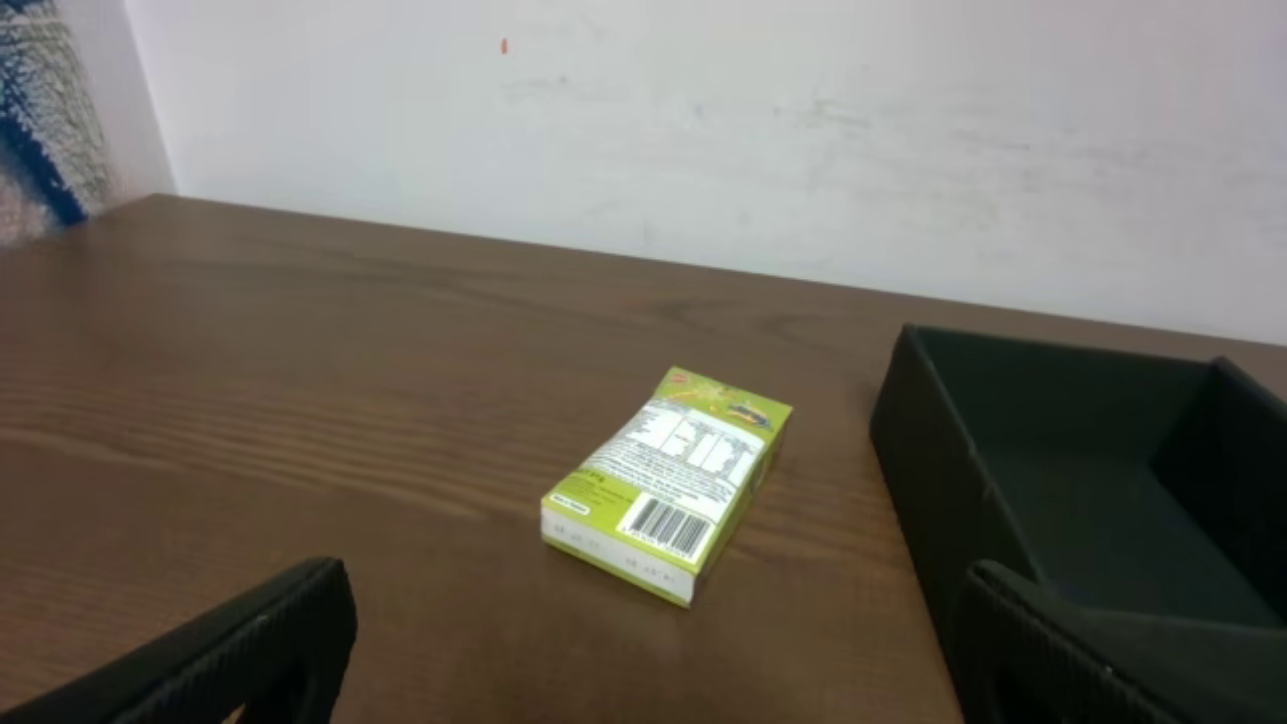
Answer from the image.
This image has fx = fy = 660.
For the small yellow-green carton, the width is 7 cm.
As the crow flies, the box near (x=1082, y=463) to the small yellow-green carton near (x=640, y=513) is 30 cm.
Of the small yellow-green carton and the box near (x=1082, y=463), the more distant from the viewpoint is the box.
